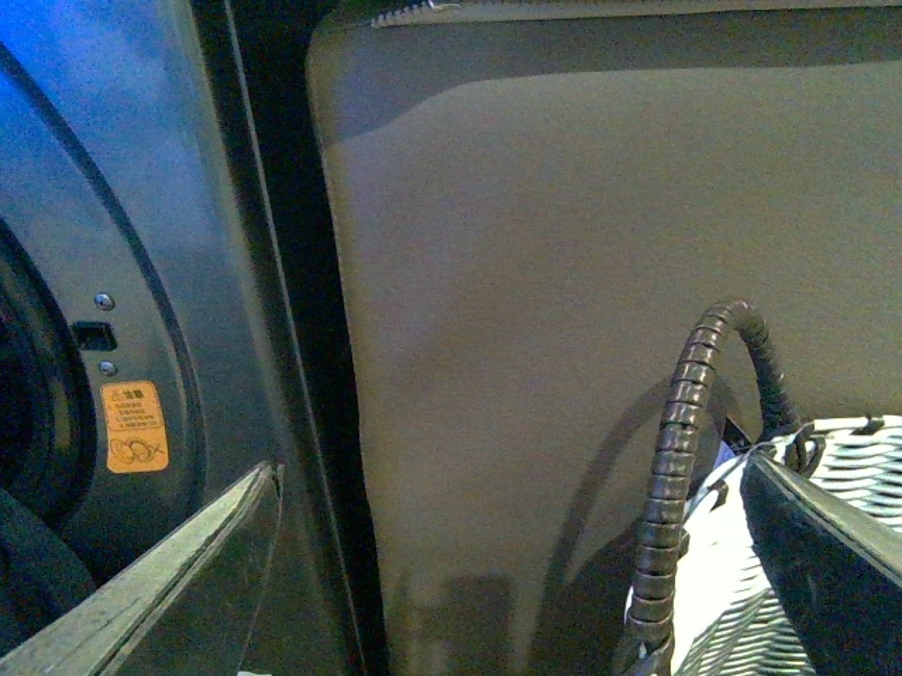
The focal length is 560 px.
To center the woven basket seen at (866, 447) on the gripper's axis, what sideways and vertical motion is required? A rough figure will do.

It's 19cm to the right and 10cm down in the gripper's frame.

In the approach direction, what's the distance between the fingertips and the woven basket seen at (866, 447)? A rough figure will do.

The woven basket seen at (866, 447): 13cm.

